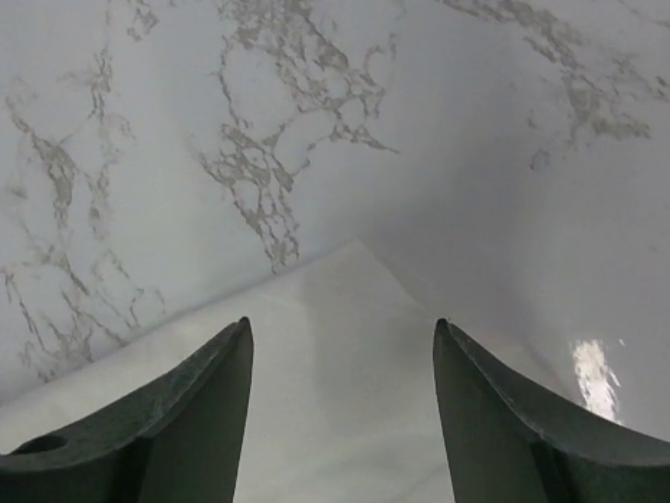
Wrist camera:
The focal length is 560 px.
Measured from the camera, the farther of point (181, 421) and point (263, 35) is point (263, 35).
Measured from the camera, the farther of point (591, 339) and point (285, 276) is point (285, 276).
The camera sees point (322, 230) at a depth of 185 millimetres.
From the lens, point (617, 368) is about 162 millimetres away.
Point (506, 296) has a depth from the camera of 170 millimetres.
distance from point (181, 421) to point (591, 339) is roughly 125 millimetres
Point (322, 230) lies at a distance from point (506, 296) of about 62 millimetres.
